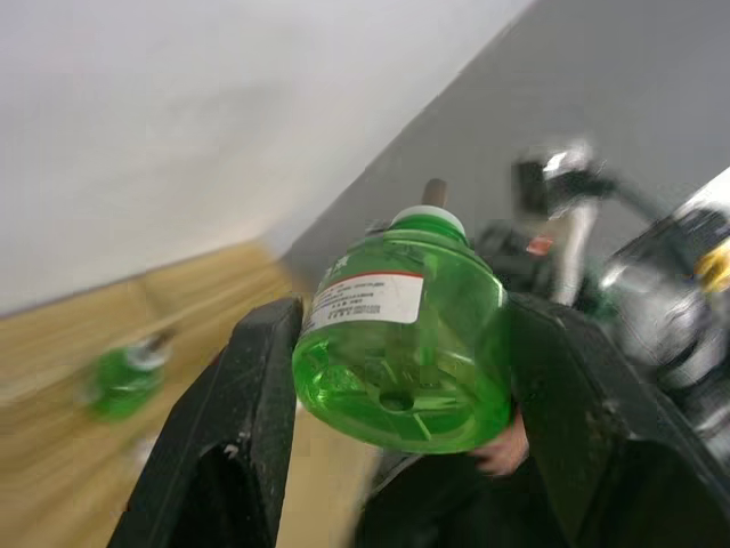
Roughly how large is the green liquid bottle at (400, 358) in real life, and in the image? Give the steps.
True size: about 5.7 cm
Opposite edges: (394, 220), (405, 450)
Size in the image = sqrt((405 - 394)^2 + (450 - 220)^2) = 230 px
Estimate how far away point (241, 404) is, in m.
0.063
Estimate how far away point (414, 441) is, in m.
0.100
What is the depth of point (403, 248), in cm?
9.7
